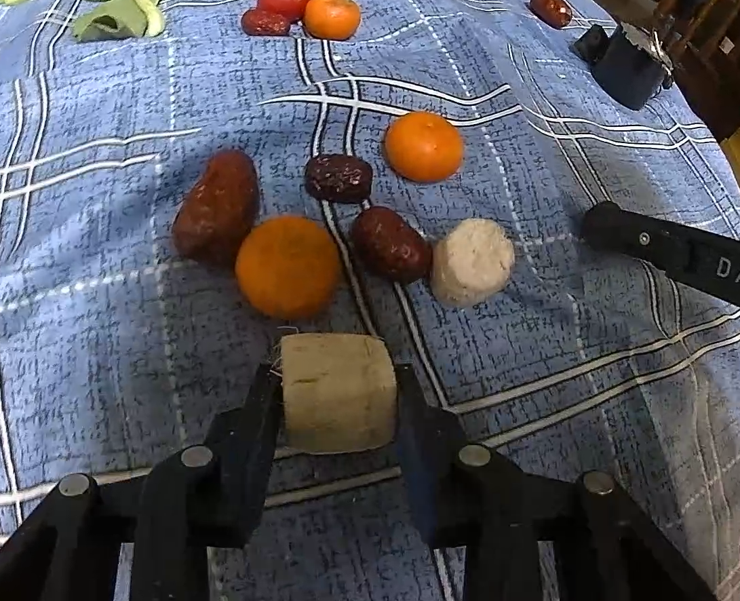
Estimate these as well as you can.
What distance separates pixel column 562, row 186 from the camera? 19.8 centimeters.
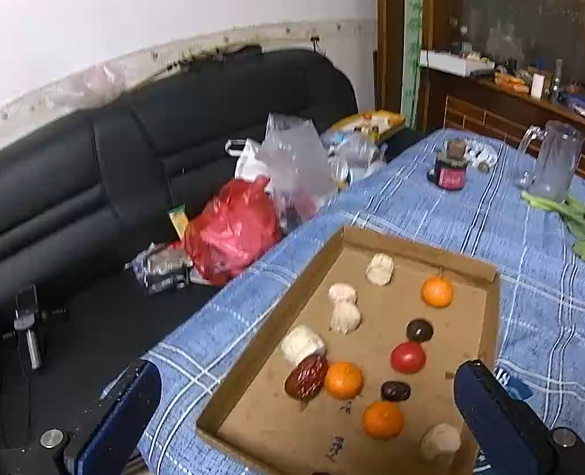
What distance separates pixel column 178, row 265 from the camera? 90.8 centimeters.
